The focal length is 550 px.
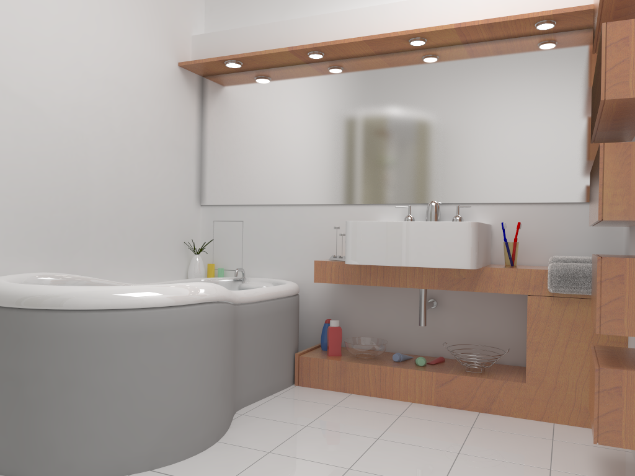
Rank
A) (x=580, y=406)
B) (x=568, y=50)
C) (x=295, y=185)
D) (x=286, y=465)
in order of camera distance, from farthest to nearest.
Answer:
1. (x=295, y=185)
2. (x=568, y=50)
3. (x=580, y=406)
4. (x=286, y=465)

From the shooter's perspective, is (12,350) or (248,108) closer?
(12,350)

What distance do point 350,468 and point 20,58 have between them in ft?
7.53

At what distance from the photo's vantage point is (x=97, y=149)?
296 centimetres

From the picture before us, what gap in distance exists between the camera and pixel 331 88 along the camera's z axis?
3390mm

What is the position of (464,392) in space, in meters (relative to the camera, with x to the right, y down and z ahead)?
(0.72, 0.76, 2.71)

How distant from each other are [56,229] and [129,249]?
510 millimetres

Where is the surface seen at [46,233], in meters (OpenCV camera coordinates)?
(-1.32, -0.02, 2.68)

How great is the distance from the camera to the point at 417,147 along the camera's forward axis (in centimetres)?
317

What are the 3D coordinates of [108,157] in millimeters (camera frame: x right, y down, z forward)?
(-1150, -442, 3030)

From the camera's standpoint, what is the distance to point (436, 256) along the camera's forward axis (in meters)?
2.58

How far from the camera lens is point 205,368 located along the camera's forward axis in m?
2.14

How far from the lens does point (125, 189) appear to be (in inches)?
124

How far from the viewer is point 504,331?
2972 mm

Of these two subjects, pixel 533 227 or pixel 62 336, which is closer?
pixel 62 336

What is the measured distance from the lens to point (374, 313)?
3.28 meters

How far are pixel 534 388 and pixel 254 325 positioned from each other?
53.9 inches

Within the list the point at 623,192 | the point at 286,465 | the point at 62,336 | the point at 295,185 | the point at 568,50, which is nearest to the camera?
the point at 623,192

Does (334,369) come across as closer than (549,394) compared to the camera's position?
No

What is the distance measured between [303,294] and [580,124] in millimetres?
1832

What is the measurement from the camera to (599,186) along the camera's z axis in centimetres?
174

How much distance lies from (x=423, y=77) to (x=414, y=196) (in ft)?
2.23

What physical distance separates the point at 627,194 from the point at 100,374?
182 cm
